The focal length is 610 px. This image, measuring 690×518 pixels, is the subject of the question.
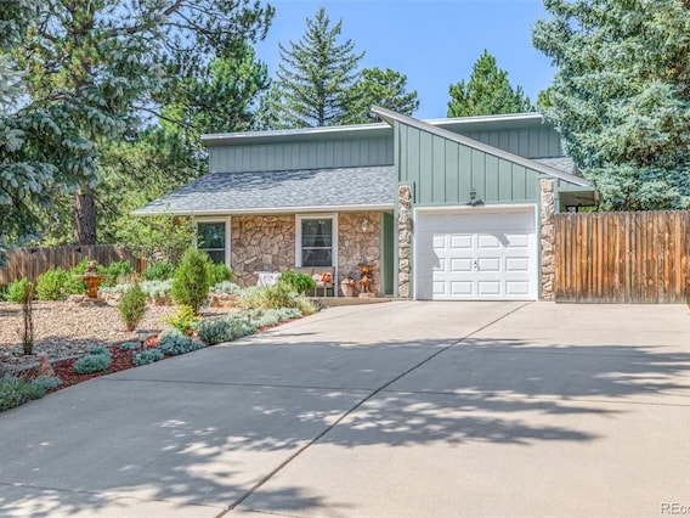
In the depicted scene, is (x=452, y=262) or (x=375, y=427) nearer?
(x=375, y=427)

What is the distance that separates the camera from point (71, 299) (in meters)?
13.1

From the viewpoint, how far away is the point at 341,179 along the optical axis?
1702 centimetres

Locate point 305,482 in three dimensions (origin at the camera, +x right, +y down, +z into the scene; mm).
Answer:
(-218, 1234, 3402)

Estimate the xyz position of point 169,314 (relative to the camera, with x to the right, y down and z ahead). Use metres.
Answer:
(-3.24, 1.02, 11.35)

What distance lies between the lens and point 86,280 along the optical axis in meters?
13.3

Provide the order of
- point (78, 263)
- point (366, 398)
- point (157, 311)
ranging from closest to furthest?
point (366, 398) → point (157, 311) → point (78, 263)

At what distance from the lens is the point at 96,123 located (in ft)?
19.8

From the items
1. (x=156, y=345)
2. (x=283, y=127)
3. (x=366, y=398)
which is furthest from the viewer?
(x=283, y=127)

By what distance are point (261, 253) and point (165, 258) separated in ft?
8.14

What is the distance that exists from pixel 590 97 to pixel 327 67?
20174 mm

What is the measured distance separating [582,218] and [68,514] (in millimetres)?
11288

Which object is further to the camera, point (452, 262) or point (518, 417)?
point (452, 262)

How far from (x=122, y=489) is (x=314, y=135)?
612 inches

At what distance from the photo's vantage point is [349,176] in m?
17.2

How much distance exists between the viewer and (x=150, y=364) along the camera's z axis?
23.2 feet

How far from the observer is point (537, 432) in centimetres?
407

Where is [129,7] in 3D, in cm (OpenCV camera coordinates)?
(-620, -722, 1772)

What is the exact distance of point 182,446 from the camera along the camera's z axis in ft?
13.3

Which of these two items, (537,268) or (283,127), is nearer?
(537,268)

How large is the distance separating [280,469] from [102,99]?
165 inches

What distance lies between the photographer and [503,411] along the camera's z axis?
4.56m

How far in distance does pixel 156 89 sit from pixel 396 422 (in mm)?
4299
